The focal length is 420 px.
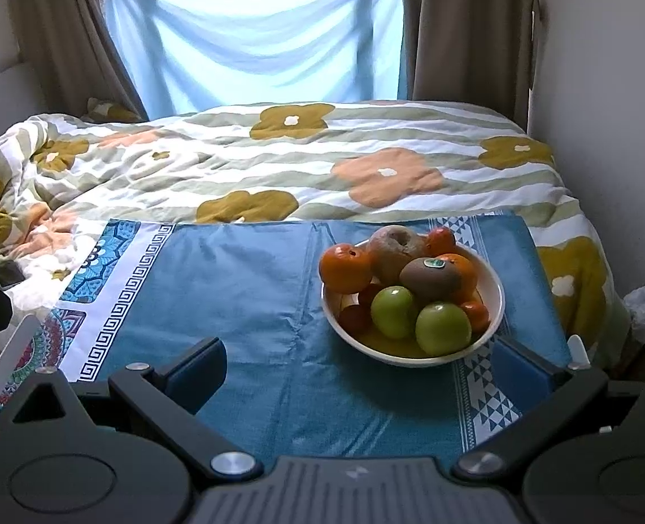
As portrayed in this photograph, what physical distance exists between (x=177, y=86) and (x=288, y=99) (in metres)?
0.53

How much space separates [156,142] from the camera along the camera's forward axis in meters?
1.32

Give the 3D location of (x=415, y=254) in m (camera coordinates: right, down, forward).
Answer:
(0.103, -0.008, 0.461)

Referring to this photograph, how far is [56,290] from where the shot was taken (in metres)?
0.82

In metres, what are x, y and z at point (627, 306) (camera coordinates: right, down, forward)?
(0.675, 0.109, 0.759)

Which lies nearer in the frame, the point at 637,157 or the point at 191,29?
the point at 637,157

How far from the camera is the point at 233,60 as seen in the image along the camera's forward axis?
1.66 metres

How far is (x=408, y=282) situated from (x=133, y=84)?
5.908 feet

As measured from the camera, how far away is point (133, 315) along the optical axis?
500 millimetres

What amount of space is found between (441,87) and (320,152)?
69.2 centimetres

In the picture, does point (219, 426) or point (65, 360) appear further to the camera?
point (65, 360)

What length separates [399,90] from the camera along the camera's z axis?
66.88 inches

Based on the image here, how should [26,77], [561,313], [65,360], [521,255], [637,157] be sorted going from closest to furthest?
[65,360] → [521,255] → [561,313] → [637,157] → [26,77]

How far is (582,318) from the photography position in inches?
26.94

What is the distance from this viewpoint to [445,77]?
58.98 inches

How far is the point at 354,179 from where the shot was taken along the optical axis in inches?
41.93

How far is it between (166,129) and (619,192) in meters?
1.48
